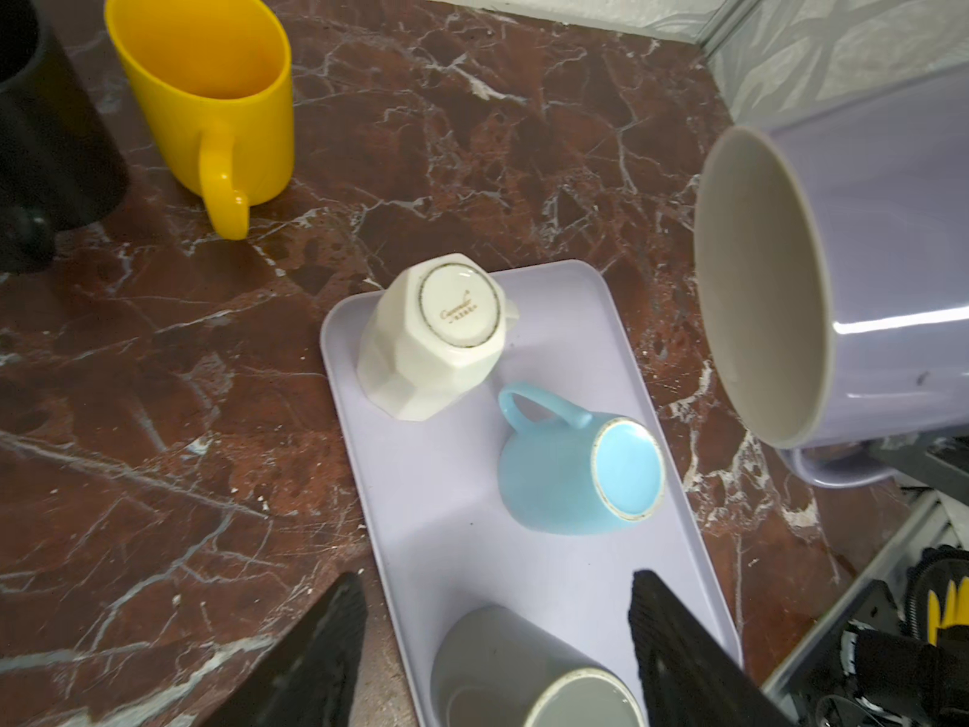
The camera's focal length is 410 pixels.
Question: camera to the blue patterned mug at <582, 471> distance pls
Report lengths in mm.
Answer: 242 mm

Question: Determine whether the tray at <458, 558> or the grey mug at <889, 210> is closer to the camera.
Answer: The grey mug

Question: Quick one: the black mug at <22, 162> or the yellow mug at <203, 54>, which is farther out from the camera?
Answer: The yellow mug

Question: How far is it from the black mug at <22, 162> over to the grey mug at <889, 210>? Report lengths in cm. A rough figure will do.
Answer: 35 cm

